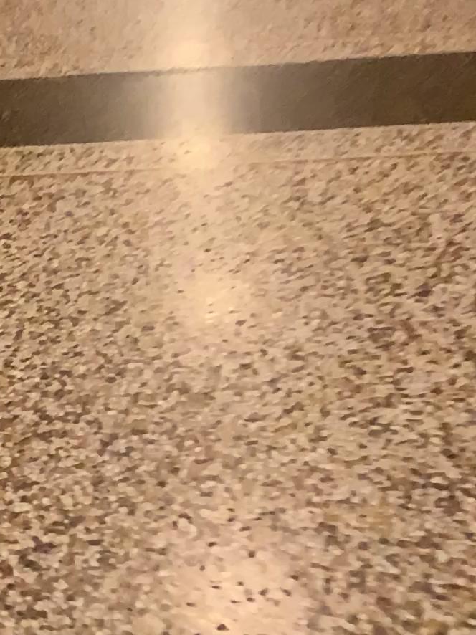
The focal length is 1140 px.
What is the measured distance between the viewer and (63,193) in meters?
2.76

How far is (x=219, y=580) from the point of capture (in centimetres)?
172

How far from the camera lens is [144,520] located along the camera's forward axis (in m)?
1.82

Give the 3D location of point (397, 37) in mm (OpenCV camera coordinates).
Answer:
(510, -891, 3607)

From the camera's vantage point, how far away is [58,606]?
66.3 inches

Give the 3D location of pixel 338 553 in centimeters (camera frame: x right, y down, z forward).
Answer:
(15, 34, 176)

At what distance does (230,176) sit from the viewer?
9.19 feet

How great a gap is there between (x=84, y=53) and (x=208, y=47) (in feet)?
1.31

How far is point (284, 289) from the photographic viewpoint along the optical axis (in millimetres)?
2356

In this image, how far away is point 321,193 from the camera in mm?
2710

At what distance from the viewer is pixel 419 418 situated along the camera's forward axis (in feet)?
6.61

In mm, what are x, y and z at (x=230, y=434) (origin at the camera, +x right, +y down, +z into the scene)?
(-14, 198, 1993)

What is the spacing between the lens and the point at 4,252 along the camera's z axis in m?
2.52
